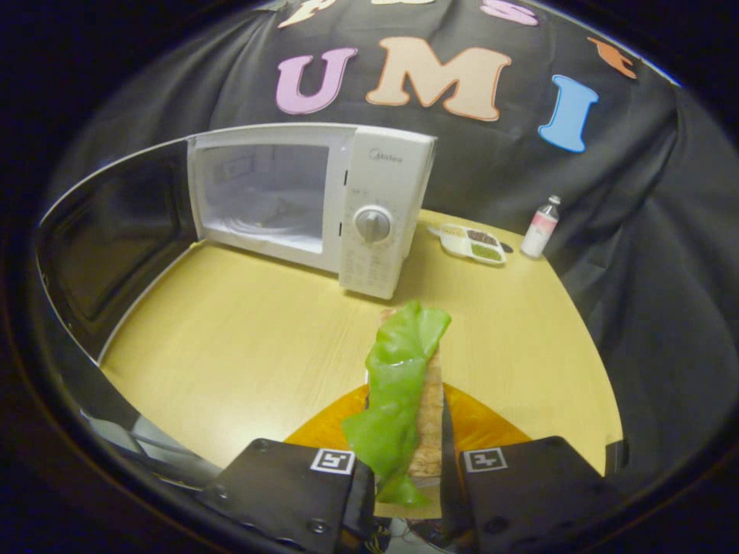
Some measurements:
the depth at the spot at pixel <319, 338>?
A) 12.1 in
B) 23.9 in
A)
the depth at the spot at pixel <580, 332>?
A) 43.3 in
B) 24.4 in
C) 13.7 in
C)
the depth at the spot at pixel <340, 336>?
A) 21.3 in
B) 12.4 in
B)
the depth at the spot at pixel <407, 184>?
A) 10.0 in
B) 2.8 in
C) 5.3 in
A)
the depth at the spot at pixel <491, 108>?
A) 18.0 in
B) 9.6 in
A)
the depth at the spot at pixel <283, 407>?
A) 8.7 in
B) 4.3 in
A)
